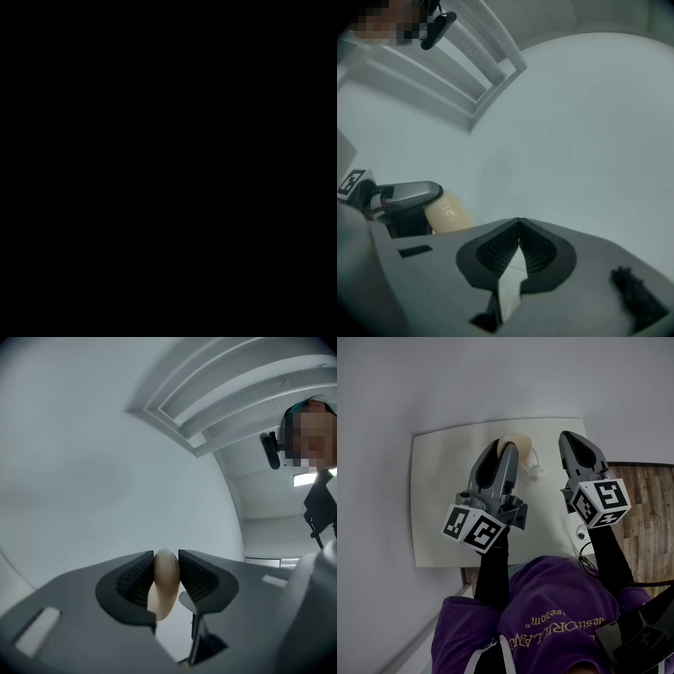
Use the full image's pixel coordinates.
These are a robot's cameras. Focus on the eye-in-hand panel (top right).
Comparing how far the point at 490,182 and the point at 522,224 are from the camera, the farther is the point at 490,182.
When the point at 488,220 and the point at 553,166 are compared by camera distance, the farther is the point at 488,220.
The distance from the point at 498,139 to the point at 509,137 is 74 millimeters.
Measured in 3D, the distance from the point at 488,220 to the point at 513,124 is 517 millimeters.
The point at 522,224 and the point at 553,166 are 308 millimeters apart.
